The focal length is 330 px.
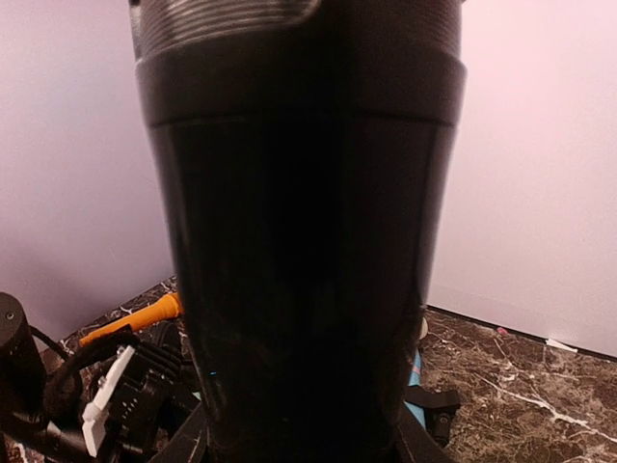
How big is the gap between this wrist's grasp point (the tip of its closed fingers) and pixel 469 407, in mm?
403

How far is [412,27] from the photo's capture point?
42 millimetres

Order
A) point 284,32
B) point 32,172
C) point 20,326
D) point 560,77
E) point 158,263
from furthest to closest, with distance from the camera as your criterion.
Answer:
point 158,263, point 32,172, point 560,77, point 20,326, point 284,32

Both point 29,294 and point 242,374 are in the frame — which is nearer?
point 242,374

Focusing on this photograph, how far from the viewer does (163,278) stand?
0.806m

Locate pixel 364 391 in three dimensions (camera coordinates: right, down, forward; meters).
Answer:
(0.012, 0.030, 0.056)

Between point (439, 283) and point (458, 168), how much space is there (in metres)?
0.218

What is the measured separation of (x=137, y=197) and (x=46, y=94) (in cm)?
32.3

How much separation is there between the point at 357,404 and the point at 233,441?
2.8 cm

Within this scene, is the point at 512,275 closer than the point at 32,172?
Yes

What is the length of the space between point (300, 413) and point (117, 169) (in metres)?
0.749

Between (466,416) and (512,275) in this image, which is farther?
(512,275)

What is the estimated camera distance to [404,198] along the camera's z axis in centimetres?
4.9

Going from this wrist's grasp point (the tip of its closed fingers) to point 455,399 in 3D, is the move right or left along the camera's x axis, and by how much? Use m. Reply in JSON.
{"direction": "right", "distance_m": 0.196}

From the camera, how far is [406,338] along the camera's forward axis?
2.31 inches

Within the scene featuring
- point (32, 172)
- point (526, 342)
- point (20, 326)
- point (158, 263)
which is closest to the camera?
point (20, 326)

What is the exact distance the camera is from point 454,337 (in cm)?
49.3

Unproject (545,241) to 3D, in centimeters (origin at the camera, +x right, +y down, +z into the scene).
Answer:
(38.3, 1.4, 41.7)

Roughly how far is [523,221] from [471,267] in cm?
12.7

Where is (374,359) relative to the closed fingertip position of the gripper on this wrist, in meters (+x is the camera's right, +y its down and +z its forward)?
(0.013, -0.029, -0.039)

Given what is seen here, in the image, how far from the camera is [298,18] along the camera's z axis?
0.126 ft

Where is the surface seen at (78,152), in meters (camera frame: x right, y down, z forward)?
(-0.466, -0.167, 0.576)

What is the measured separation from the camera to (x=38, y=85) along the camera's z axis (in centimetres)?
46.8

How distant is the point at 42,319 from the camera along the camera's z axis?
55.9 centimetres

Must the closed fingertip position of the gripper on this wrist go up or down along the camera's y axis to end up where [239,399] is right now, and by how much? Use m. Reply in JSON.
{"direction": "up", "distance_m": 0.020}

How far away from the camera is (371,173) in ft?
0.150
